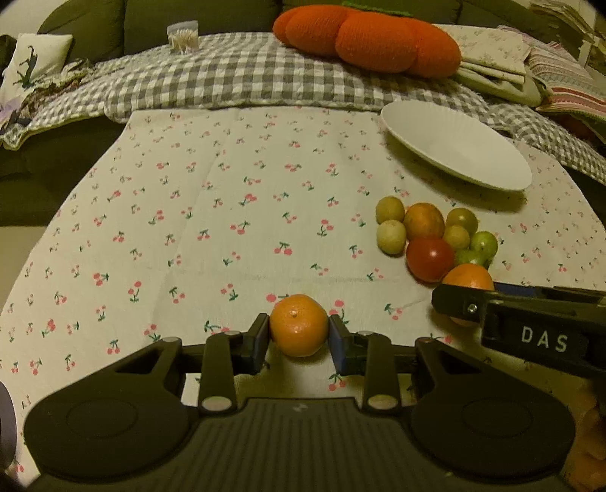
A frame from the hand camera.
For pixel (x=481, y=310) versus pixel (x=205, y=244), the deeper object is pixel (x=205, y=244).
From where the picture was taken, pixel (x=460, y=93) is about 0.408 m away.
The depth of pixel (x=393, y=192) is 0.268 m.
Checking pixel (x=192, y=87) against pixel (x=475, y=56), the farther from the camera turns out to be pixel (x=475, y=56).
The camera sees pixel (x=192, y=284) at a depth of 0.197 m.
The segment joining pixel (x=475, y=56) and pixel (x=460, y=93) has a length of 0.201 m.
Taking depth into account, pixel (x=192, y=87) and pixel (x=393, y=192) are 0.344 m apart.
